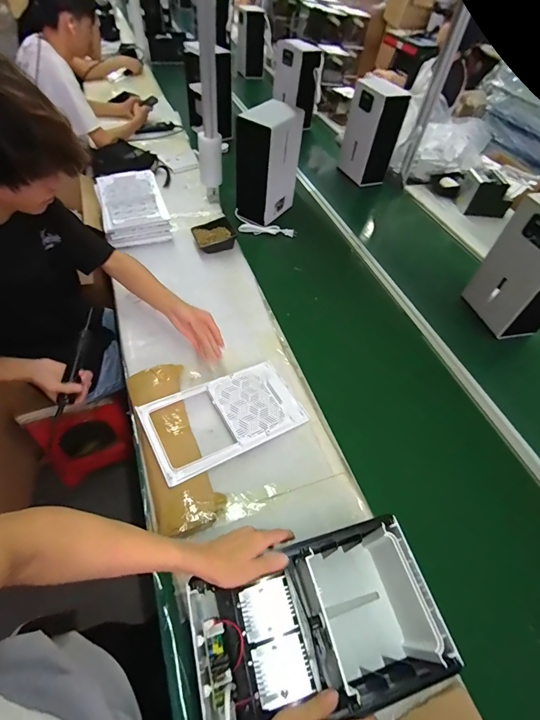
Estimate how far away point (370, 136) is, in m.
1.467
